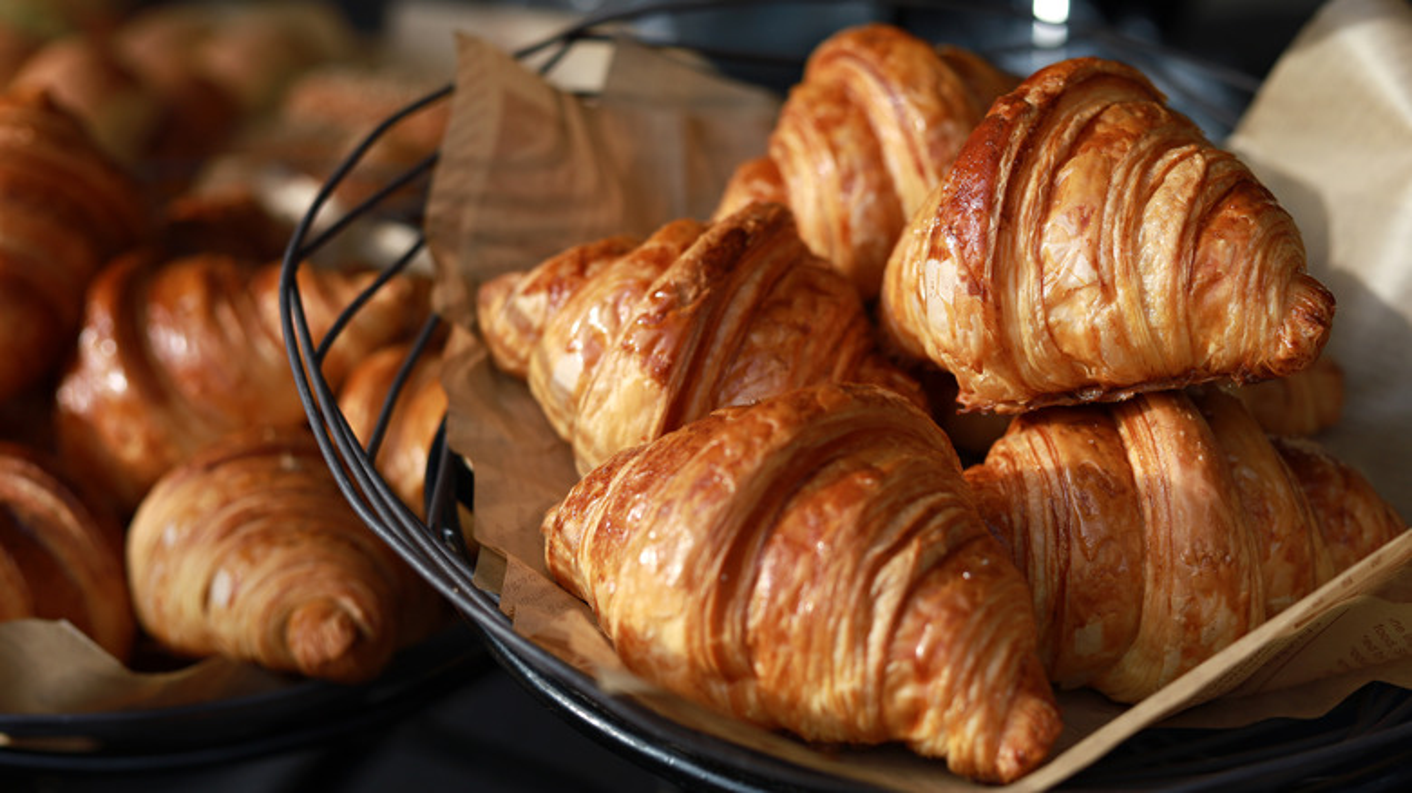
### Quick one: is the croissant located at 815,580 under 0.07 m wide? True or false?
false

